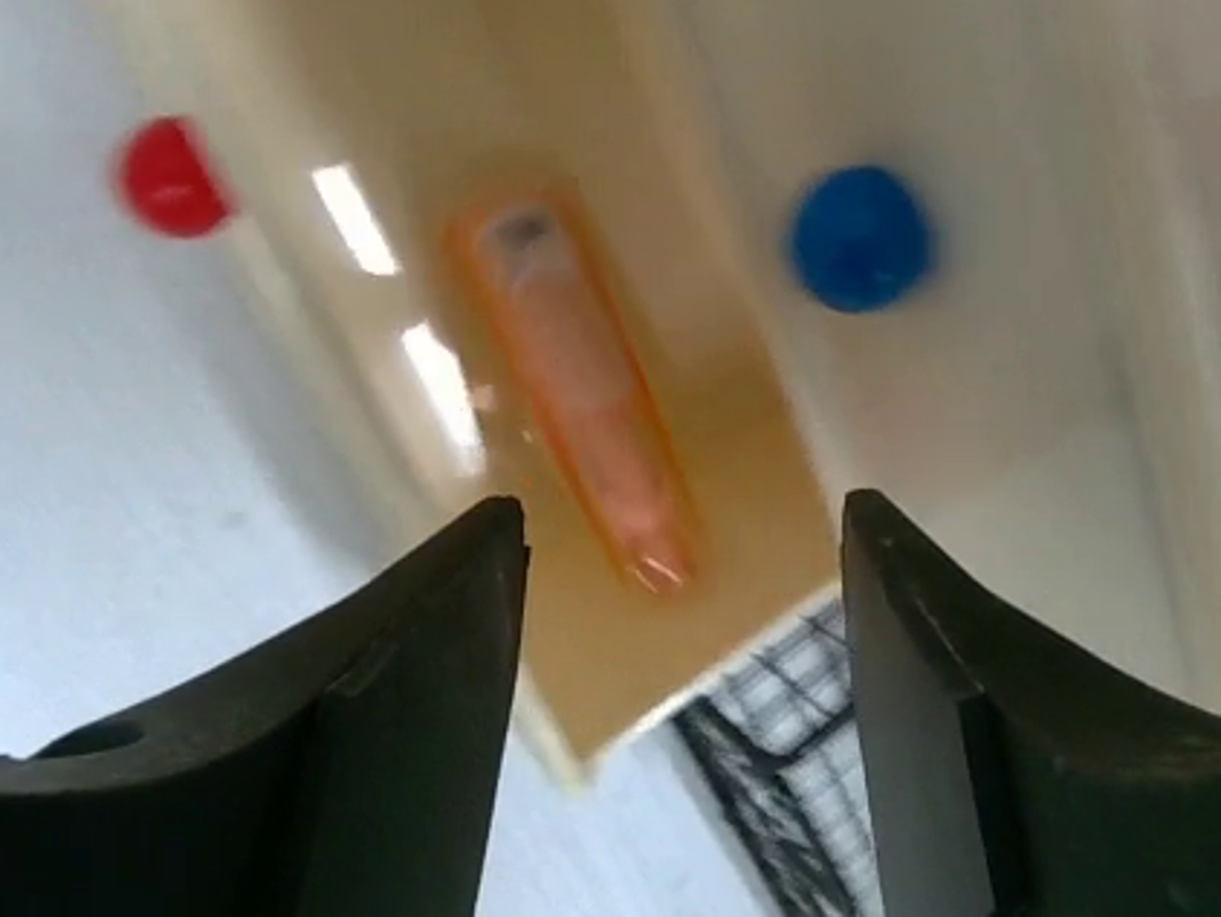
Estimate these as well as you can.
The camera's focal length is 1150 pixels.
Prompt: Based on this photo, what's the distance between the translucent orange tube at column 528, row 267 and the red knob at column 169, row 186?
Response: roughly 8 cm

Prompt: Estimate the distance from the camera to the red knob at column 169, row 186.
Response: roughly 17 cm

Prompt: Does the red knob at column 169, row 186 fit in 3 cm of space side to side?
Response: yes

